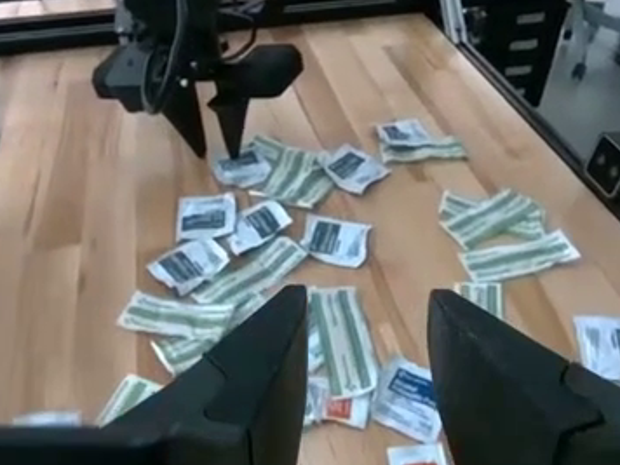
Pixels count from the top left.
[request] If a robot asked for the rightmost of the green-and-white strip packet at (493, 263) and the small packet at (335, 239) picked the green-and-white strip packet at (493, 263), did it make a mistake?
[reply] no
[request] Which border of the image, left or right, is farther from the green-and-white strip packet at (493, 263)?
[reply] left
